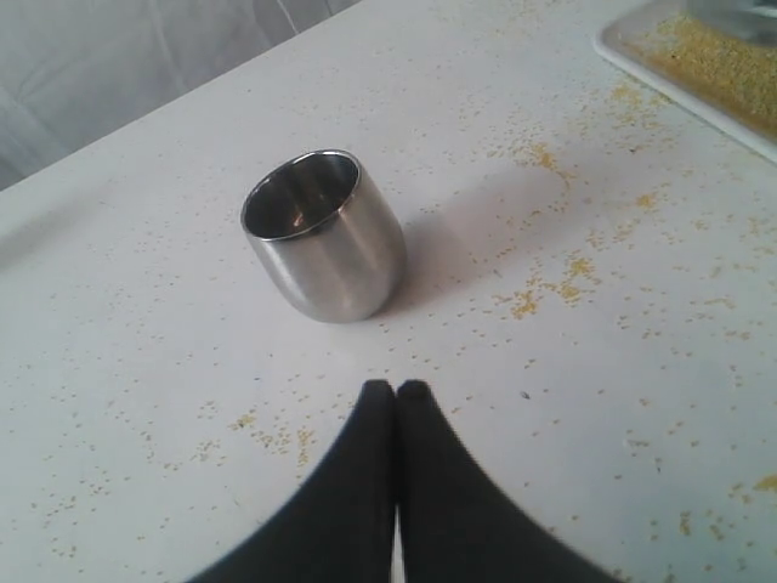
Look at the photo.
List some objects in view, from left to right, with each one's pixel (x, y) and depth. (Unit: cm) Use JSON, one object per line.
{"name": "stainless steel cup", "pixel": [318, 224], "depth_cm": 27.6}
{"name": "white tray", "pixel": [613, 43], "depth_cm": 42.8}

